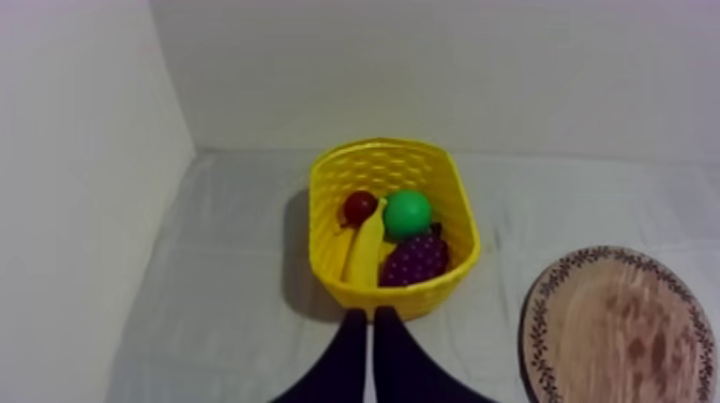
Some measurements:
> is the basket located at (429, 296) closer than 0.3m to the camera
nope
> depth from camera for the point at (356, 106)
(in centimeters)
Approximately 64.9cm.
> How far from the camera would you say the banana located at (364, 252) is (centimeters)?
53.5cm, roughly.
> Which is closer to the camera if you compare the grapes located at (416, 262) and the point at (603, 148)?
The grapes located at (416, 262), I think.
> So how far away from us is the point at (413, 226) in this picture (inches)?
21.1in.
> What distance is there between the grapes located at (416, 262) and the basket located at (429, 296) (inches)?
I get 2.4in.
